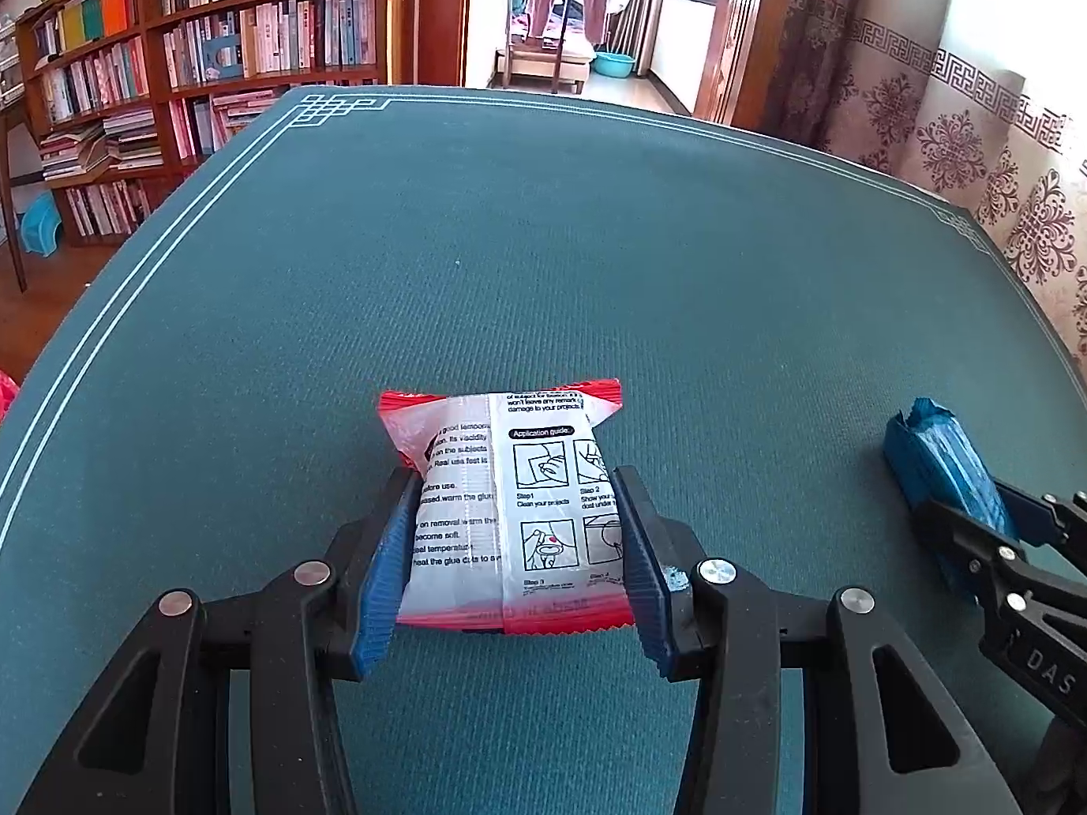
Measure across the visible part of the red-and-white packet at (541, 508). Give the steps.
Physical span ≈ 4.3 cm
Edges: (417, 515), (614, 504)
Apparent span = √((614 − 417)² + (515 − 504)²) = 197 px
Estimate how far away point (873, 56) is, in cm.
55.0
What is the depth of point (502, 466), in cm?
10.4
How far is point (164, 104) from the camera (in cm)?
105.9
